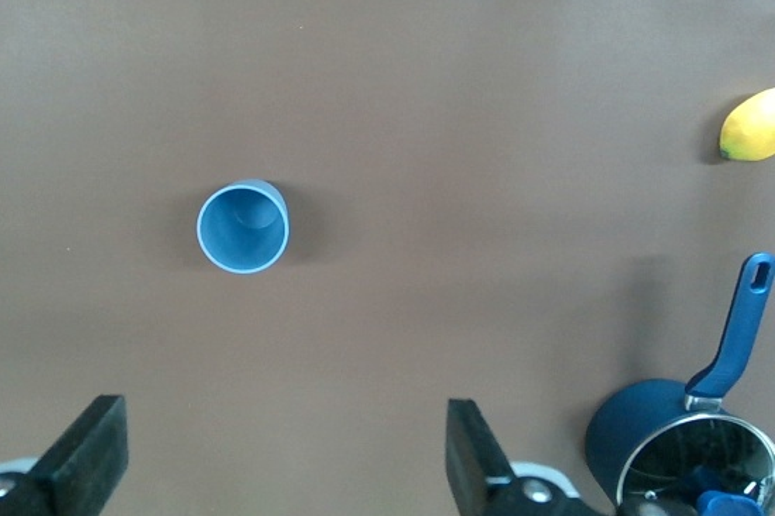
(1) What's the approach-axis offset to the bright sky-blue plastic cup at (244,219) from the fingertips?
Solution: 40.7 centimeters
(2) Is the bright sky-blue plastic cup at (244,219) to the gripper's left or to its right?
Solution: Left
